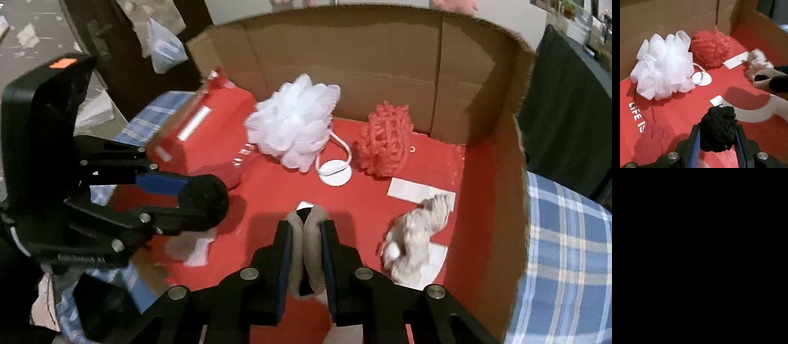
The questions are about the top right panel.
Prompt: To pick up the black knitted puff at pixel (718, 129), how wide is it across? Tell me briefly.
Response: Something like 3.0 cm.

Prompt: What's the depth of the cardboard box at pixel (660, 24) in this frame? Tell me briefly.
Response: Approximately 19.4 cm.

